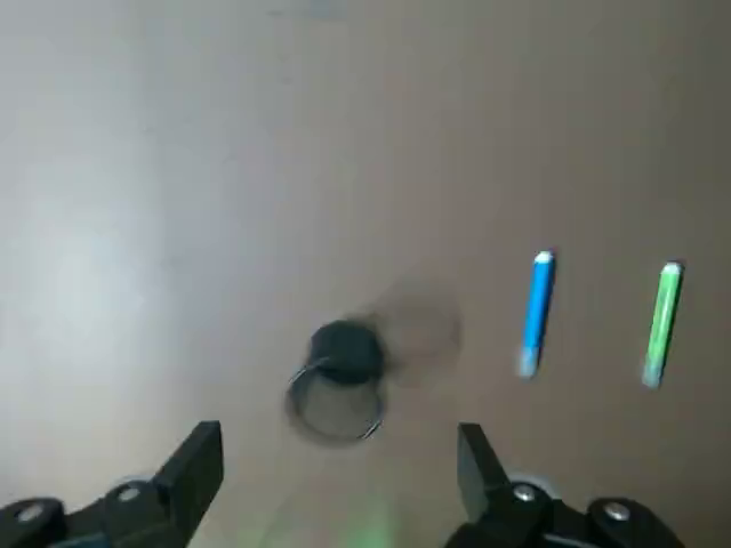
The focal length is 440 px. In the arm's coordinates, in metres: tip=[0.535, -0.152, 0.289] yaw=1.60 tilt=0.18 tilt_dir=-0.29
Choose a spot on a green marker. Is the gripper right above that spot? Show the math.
Green marker: pixel (660, 324)
Where the gripper would land: (375, 250)
Error right in the picture ~ 0.281 m
Error up in the picture ~ -0.074 m
Picture right, in the arm's axes = (cos(yaw), sin(yaw)) = (cos(1.60), sin(1.60)) = (-0.029, 1.000)
Picture up, in the arm's axes = (-sin(yaw), cos(yaw)) = (-1.000, -0.029)
Move = error right * picture right + error up * picture up = 0.281 * (-0.029, 1.000) + (-0.074) * (-1.000, -0.029) = (0.066, 0.283) m
New position = tip + move = (0.535, -0.152) + (0.066, 0.283) = (0.601, 0.131) m
Length of the move = sqrt(0.066**2 + 0.283**2) = 0.291 m
Lined up (within 0.02 m)? 0.291 >= 0.02, so no
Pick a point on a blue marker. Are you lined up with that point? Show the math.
Blue marker: pixel (535, 313)
Where the gripper would land: (375, 250)
Error right in the picture ~ 0.157 m
Error up in the picture ~ -0.063 m
Picture right, in the arm's axes = (cos(yaw), sin(yaw)) = (cos(1.60), sin(1.60)) = (-0.029, 1.000)
Picture up, in the arm's axes = (-sin(yaw), cos(yaw)) = (-1.000, -0.029)
Move = error right * picture right + error up * picture up = 0.157 * (-0.029, 1.000) + (-0.063) * (-1.000, -0.029) = (0.058, 0.159) m
New position = tip + move = (0.535, -0.152) + (0.058, 0.159) = (0.593, 0.007) m
Length of the move = sqrt(0.058**2 + 0.159**2) = 0.169 m
Lined up (within 0.02 m)? 0.169 >= 0.02, so no
